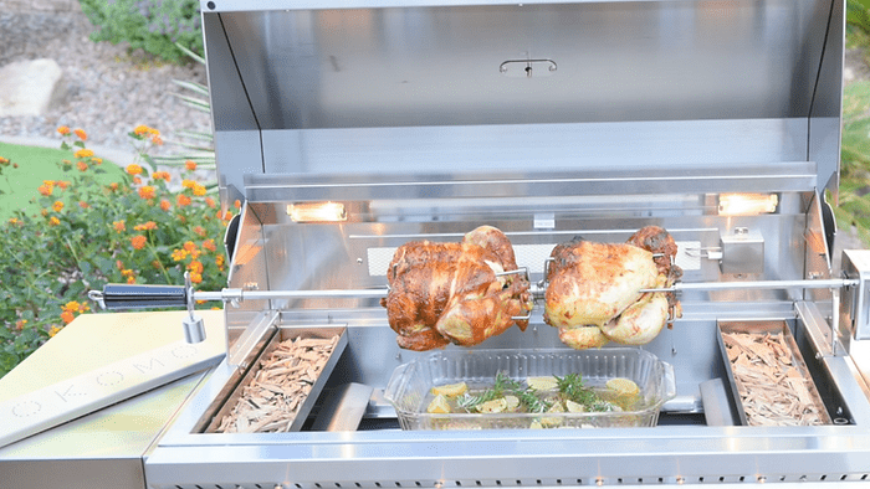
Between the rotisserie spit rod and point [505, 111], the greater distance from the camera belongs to point [505, 111].
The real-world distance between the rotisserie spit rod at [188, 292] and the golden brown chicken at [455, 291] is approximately 0.3 meters.
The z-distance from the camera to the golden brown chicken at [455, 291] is 1.3 meters.
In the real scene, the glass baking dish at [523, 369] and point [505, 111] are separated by 0.4 meters, point to point.
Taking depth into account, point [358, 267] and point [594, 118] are 0.4 meters apart.
